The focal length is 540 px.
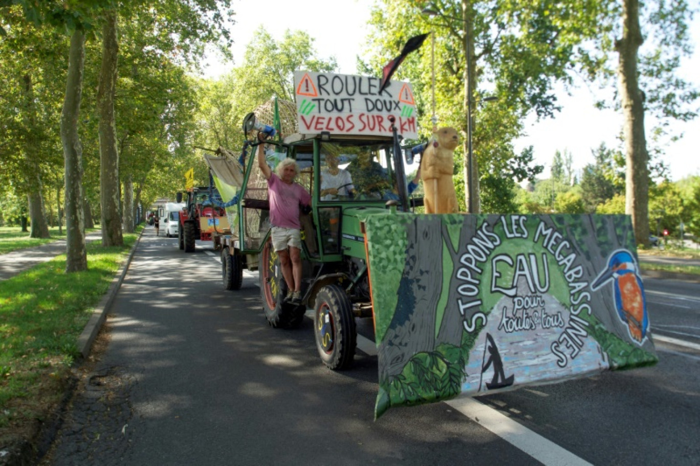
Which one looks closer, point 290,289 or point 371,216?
point 371,216

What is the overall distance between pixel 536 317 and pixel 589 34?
1862 cm

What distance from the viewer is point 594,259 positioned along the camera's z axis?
4.40m

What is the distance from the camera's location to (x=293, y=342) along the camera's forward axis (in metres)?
6.80

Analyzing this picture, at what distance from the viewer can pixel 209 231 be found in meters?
20.7

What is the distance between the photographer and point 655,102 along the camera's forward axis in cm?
2225

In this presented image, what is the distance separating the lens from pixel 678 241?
50.2 m

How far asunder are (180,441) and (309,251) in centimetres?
279

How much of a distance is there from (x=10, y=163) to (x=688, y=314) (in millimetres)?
26470

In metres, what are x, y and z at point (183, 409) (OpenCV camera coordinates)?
(-1.40, 1.49, 4.54)

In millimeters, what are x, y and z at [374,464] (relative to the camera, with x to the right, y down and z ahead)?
(159, 1510, 3510)

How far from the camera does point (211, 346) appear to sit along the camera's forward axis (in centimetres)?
666

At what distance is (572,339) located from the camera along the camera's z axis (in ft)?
13.7

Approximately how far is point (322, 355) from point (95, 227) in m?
60.7

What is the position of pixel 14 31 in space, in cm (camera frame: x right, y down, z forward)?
(-855, -513, 1370)

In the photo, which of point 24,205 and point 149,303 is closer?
point 149,303

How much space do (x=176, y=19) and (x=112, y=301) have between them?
1483 centimetres

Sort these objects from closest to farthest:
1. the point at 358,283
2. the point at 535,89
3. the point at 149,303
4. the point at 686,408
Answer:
the point at 686,408
the point at 358,283
the point at 149,303
the point at 535,89

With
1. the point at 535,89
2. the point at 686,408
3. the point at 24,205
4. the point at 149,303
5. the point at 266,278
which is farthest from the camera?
the point at 24,205

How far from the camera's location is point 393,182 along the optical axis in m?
6.24

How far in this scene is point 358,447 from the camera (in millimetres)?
3779

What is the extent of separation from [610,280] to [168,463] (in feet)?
11.9

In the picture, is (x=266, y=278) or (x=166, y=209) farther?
(x=166, y=209)
